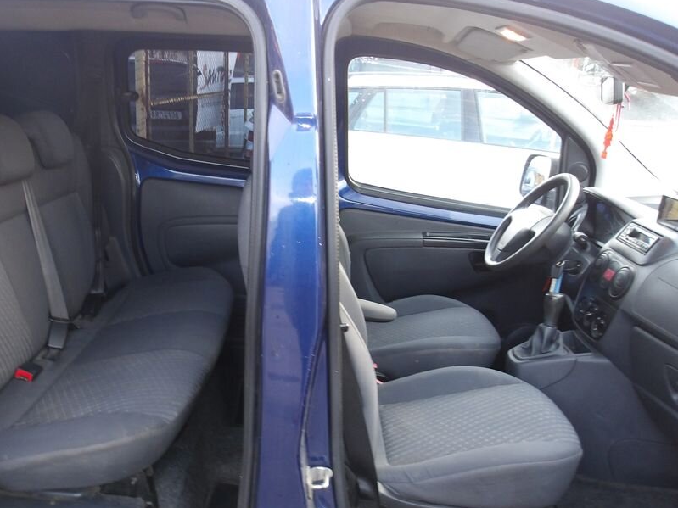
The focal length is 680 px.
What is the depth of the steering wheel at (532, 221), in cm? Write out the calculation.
Endpoints: (577, 178), (488, 268)
Physical span ~ 39.5 cm
Span in pixels = sqrt((577 - 488)**2 + (268 - 178)**2) = 127 px
Depth = focal length * physical span / span in pixels = 680 * 39.5 / 127 = 211.5 cm
